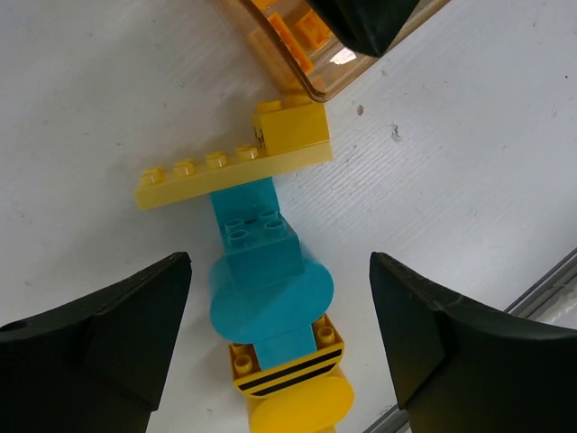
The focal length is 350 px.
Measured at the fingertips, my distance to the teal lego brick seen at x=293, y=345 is 6 cm.
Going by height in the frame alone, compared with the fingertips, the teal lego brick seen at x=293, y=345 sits lower.
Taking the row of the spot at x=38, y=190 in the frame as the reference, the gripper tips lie below it.
